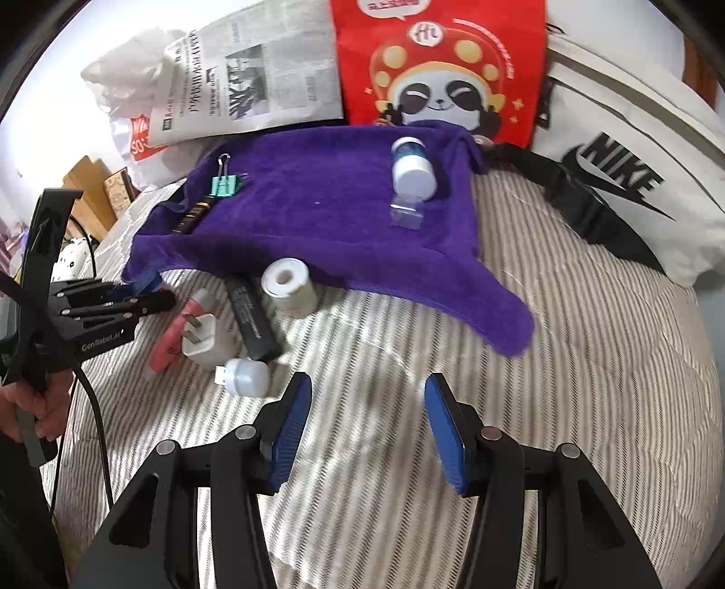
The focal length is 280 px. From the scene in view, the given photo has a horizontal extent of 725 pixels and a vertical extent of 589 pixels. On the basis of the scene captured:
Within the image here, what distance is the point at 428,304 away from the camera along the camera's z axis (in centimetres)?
17.7

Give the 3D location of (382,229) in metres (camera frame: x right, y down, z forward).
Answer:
(0.012, -0.063, 0.220)

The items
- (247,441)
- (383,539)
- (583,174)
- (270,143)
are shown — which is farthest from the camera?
(270,143)

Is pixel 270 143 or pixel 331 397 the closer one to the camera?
pixel 331 397

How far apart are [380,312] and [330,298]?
3.7 centimetres

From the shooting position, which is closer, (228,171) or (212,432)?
(212,432)

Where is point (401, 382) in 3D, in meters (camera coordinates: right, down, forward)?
(0.019, 0.043, 0.155)

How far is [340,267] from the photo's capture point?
0.572ft

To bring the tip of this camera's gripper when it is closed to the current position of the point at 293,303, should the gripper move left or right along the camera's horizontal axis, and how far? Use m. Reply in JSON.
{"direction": "left", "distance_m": 0.047}

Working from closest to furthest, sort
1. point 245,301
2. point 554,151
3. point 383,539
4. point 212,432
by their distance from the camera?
point 383,539
point 212,432
point 245,301
point 554,151

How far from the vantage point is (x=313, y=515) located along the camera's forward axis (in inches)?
4.57

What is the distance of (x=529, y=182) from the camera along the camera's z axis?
0.257 metres

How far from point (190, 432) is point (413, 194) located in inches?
10.06

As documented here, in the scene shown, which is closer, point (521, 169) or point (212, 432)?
point (212, 432)

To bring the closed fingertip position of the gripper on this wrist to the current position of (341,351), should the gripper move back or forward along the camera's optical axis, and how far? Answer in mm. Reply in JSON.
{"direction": "forward", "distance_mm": 40}

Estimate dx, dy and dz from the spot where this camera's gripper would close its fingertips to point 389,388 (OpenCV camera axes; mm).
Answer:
(12, 10, 24)

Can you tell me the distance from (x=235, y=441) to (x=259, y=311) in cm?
12.4

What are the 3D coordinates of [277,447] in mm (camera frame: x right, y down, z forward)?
(-26, 40, 69)

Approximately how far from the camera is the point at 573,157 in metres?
0.208

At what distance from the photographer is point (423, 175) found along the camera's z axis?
212 millimetres

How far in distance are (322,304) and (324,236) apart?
2.54 inches

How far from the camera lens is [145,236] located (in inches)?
8.52

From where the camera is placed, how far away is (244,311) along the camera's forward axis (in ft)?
0.593

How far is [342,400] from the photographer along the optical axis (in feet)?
0.500

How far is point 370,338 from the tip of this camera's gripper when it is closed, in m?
0.046

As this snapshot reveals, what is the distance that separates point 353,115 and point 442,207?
0.583ft

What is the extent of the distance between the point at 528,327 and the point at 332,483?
0.140 m
